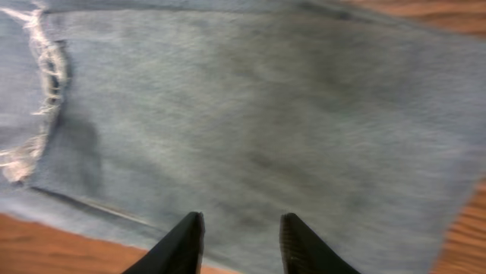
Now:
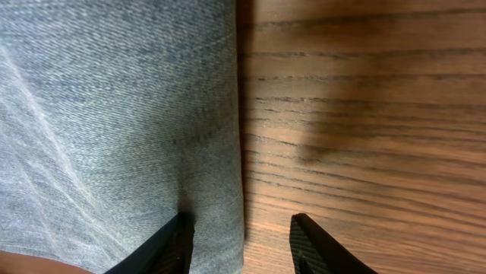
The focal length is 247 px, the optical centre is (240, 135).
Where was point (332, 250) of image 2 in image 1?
on the gripper
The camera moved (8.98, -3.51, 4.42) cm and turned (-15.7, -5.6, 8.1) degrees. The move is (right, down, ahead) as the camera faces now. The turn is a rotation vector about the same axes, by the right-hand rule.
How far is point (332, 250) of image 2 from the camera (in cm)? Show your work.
Match in image 1: it moves with the camera, so can't triangulate
Depth ~ 6.3 cm
